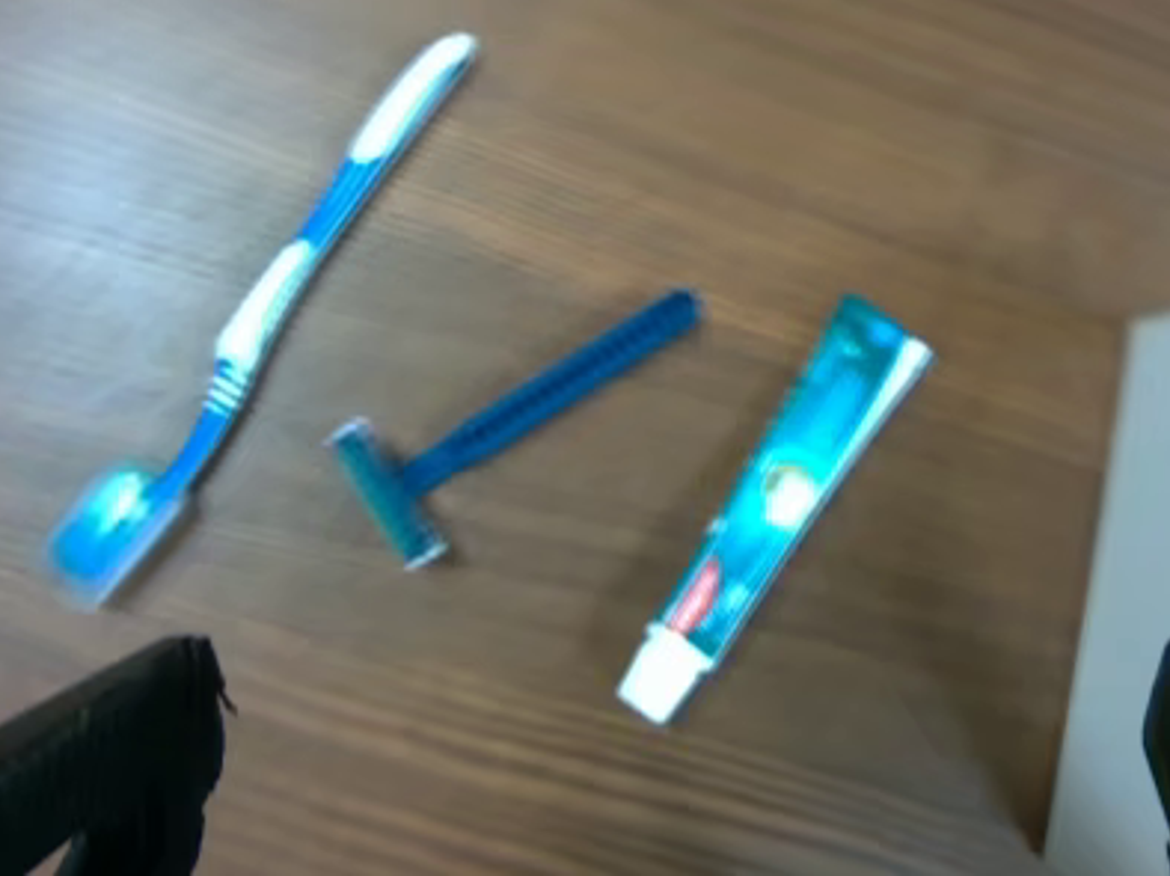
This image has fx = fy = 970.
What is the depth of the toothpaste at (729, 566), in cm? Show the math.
True span ≈ 14.2 cm
Opposite edges: (637, 706), (892, 323)
Span in pixels = √((892 − 637)² + (706 − 323)²) = 460 px
Depth = focal length × true span / span in pixels = 970 × 14.2 / 460 = 29.9 cm
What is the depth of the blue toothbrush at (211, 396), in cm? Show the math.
True span ≈ 19.1 cm
Opposite edges: (68, 586), (477, 46)
Span in pixels = √((477 − 68)² + (586 − 46)²) = 677 px
Depth = focal length × true span / span in pixels = 970 × 19.1 / 677 = 27.4 cm
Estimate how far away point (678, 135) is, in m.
0.313
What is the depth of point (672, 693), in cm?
27.5
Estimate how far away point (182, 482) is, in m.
0.261
